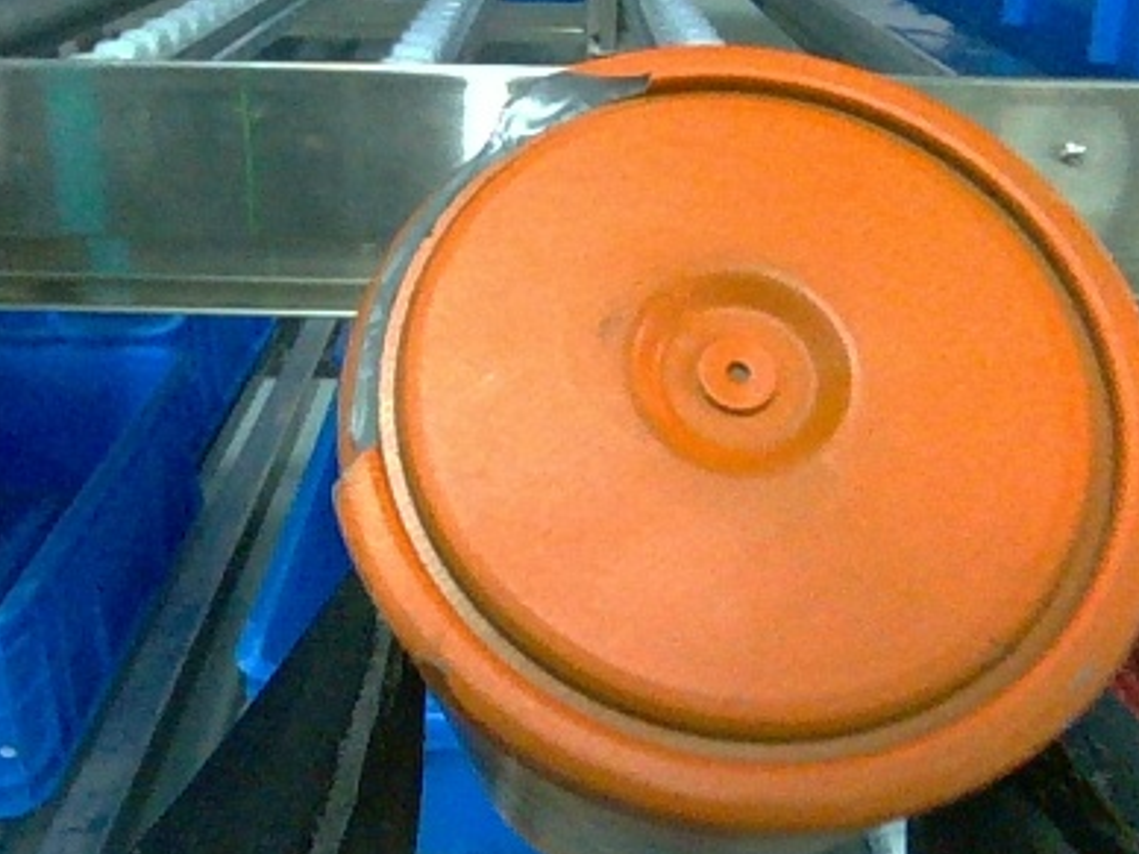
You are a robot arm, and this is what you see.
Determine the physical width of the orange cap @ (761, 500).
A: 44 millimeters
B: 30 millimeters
A
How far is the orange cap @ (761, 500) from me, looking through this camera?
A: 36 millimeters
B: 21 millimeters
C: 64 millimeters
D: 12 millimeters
C
